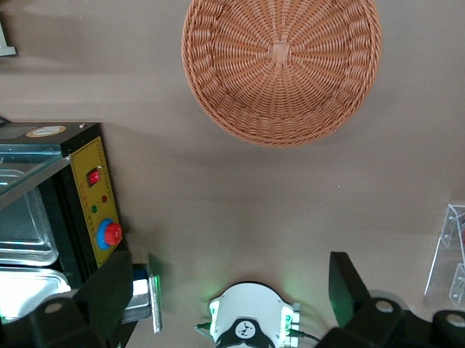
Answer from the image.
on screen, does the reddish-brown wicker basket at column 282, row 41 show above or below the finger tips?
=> Above
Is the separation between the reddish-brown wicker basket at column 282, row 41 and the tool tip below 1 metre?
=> Yes
